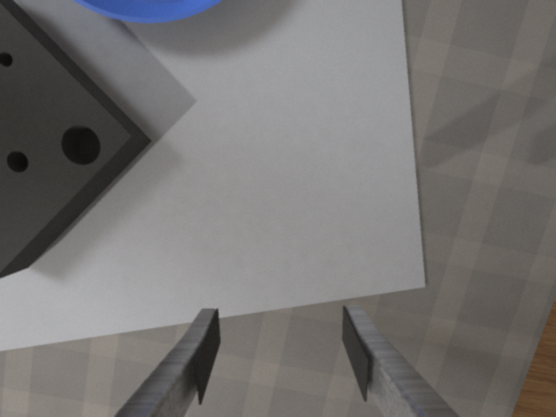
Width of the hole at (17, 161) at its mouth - 1cm
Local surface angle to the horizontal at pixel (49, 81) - 0°
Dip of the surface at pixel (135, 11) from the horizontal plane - 43°
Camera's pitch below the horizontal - 82°
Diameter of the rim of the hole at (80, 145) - 2cm
